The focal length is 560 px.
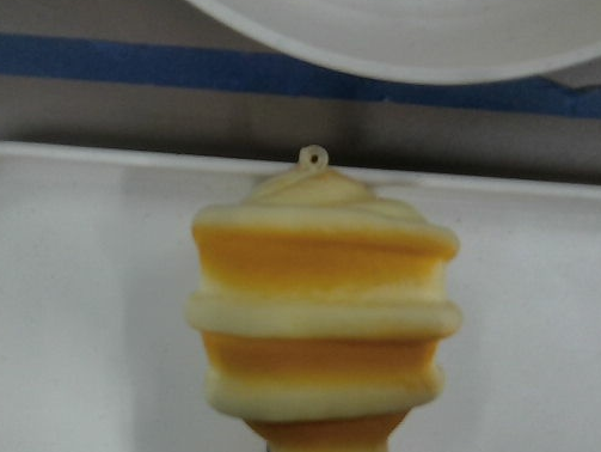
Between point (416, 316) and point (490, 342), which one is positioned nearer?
point (416, 316)

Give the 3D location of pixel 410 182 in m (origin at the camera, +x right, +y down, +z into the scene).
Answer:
(0.028, -0.011, 0.146)

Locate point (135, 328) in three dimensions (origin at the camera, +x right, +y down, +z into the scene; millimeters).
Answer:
(-48, 30, 159)

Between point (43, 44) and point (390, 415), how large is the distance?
122 millimetres

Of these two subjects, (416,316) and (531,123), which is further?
(531,123)

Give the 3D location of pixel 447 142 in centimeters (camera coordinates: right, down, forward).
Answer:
(4.0, -2.2, 15.3)

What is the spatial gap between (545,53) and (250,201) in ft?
0.232

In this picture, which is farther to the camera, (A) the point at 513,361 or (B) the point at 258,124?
(A) the point at 513,361

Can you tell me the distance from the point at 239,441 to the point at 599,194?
0.125 metres

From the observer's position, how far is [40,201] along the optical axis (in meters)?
0.147

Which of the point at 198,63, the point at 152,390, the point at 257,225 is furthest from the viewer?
the point at 152,390

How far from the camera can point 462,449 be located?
0.584 feet

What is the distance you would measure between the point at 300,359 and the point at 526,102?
0.094m

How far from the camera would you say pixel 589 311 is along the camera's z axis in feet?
0.550

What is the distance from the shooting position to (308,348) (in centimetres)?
11.1

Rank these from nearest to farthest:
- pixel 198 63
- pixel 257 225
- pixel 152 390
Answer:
pixel 257 225 < pixel 198 63 < pixel 152 390

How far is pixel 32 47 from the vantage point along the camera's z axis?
138mm

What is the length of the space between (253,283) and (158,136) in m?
0.057

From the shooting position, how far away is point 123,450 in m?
0.170

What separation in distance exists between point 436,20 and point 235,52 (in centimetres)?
4.9

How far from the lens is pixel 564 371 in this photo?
0.173 metres

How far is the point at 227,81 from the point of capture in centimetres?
14.4

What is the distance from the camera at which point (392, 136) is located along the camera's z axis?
0.152 m
